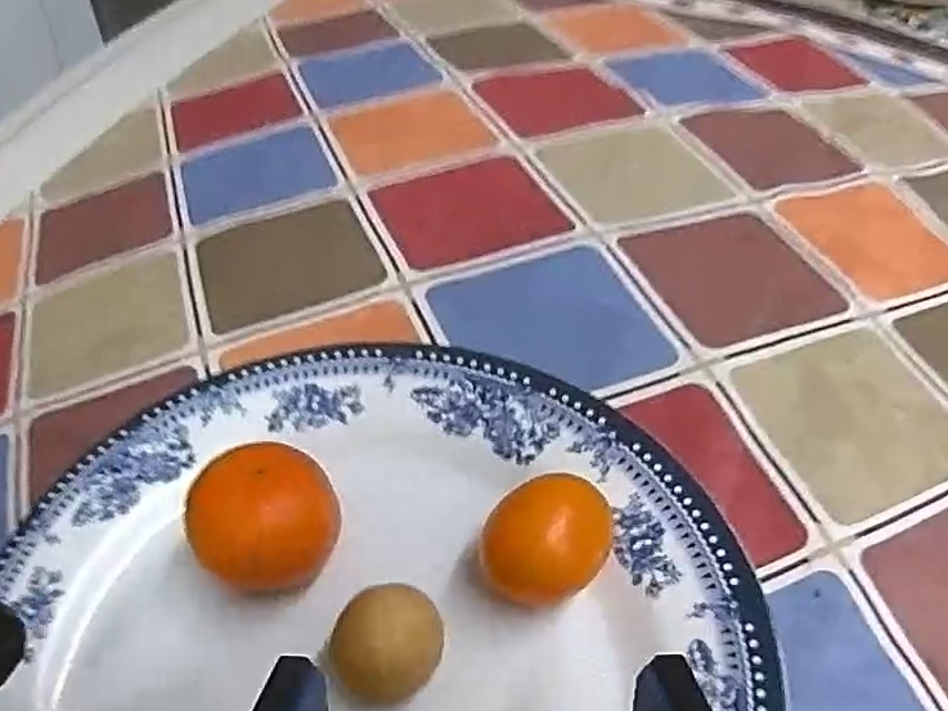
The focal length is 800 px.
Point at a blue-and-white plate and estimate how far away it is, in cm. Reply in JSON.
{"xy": [418, 401], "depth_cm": 23.4}
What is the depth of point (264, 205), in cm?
32.0
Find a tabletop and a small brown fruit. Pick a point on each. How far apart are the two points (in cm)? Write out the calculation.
Tabletop: pixel (920, 298), depth ~ 26.9 cm
Small brown fruit: pixel (389, 626), depth ~ 17.9 cm
Difference across the image ~ 21.6 cm
Depth difference = 26.9 - 17.9 = 9.0 cm
Straight-line distance = sqrt(difference across the image**2 + depth difference**2) = sqrt(21.6**2 + 9.0**2) = 23.4 cm
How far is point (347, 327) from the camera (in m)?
0.271
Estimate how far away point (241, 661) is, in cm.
19.5
